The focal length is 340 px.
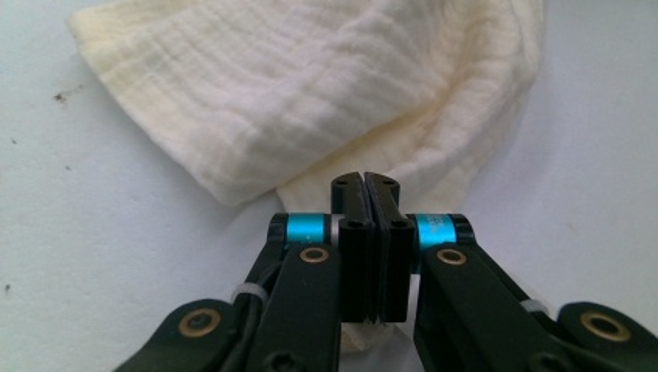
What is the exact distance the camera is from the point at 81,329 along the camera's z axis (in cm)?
10.5

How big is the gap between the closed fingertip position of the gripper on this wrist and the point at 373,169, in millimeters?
14

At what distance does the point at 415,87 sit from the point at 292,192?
0.213 feet

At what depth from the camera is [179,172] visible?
131mm

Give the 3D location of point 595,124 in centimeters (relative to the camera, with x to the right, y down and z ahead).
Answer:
(11.4, -2.6, 14.4)

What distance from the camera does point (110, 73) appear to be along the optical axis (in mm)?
145

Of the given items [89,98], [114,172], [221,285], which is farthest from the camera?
[89,98]

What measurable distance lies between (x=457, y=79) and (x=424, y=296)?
4.08 inches

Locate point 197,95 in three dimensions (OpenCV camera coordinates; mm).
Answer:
(-54, -37, 138)

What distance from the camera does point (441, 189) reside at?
109mm

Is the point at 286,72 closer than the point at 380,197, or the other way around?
the point at 380,197

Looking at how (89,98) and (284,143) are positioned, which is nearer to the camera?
(284,143)

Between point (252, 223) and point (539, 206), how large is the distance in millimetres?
106

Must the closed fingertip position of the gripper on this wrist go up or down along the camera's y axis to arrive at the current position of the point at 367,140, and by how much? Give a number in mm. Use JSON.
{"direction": "up", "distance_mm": 24}

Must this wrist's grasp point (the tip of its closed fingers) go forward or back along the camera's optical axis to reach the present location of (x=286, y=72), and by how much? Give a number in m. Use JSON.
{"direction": "forward", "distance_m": 0.026}

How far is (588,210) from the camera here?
124mm

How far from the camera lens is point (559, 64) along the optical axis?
0.532 feet

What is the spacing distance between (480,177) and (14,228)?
0.170m

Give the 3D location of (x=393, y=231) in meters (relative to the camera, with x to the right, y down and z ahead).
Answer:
(0.014, 0.010, 0.075)

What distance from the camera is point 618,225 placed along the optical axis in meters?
0.121

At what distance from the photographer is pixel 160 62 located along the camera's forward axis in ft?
0.494

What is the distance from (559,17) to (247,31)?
0.165 metres

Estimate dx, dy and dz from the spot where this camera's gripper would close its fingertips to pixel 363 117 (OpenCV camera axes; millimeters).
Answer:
(3, -32, 5)

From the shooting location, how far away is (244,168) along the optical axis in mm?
101

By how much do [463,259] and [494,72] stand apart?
91 millimetres

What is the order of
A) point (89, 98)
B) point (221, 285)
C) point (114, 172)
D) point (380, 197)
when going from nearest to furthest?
point (380, 197), point (221, 285), point (114, 172), point (89, 98)

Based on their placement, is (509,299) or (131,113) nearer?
(509,299)
